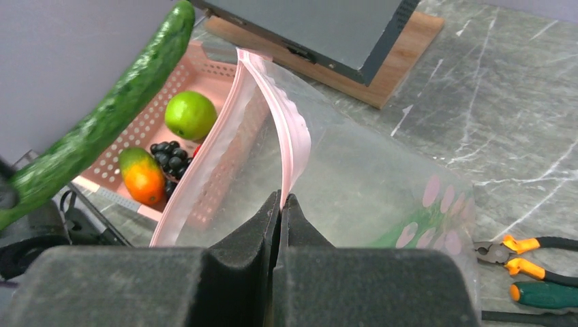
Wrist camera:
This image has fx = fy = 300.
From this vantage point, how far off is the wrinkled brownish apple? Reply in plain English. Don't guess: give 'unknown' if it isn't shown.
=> unknown
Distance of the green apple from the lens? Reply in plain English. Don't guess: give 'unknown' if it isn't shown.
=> That's 45.2 cm.
